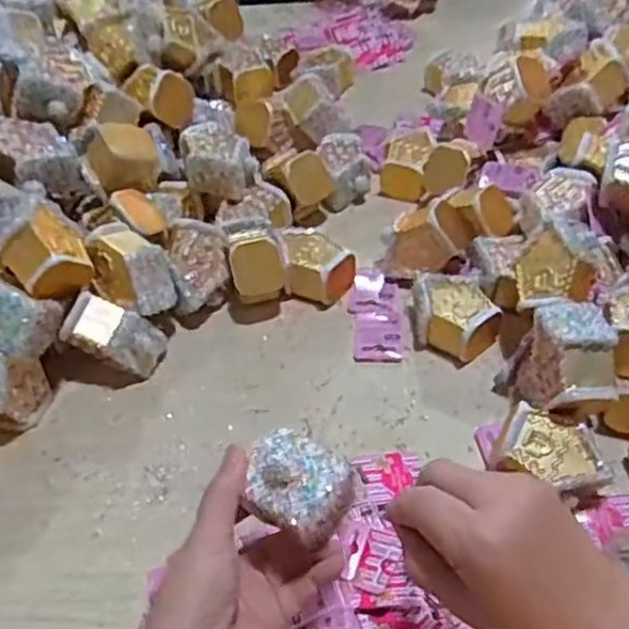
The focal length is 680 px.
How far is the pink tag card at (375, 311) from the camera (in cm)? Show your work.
Endpoints: (369, 271), (383, 363)
Actual size ≈ 9.1 cm
Size in pixels = √((383 − 369)² + (363 − 271)²) = 93 px
Distance from the camera = focal length × actual size ÷ size in pixels = 680 × 9.1 ÷ 93 = 66.5 cm
